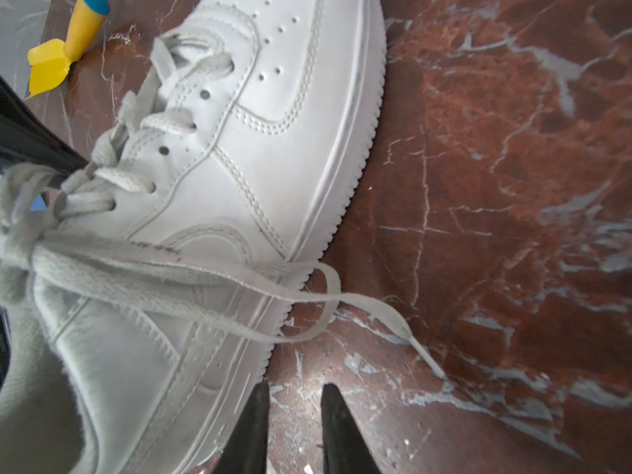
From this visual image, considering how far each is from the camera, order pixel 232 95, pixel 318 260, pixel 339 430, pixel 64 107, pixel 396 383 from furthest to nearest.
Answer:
pixel 64 107
pixel 318 260
pixel 396 383
pixel 232 95
pixel 339 430

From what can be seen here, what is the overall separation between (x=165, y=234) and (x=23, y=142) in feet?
0.207

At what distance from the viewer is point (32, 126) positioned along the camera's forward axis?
0.347 feet

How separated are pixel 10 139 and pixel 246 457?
0.412 feet

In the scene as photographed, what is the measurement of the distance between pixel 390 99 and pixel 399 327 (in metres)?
0.102

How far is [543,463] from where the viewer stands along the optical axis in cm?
10.5

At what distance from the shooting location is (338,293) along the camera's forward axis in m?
0.140

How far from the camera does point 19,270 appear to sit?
0.077 meters

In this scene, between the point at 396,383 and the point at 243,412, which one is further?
the point at 396,383

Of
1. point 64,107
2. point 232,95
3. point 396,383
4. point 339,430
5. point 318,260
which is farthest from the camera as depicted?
point 64,107

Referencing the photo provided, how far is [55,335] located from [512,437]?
0.161 metres

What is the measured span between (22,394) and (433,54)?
23.6cm

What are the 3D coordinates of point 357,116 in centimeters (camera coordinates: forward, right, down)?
(12.3, 1.8, -4.9)

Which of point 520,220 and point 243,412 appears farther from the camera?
point 520,220

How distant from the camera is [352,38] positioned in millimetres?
117

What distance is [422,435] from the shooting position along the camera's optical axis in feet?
0.401

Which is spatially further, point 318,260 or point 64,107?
point 64,107

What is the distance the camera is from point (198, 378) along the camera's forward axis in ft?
0.345

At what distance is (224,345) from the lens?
0.363 ft

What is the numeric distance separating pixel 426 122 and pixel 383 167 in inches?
1.02

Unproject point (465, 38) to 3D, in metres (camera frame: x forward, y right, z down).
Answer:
(0.128, 0.065, -0.082)

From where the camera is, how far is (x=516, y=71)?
4.69 inches

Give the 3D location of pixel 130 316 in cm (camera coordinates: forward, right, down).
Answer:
(8.6, -6.2, 2.5)
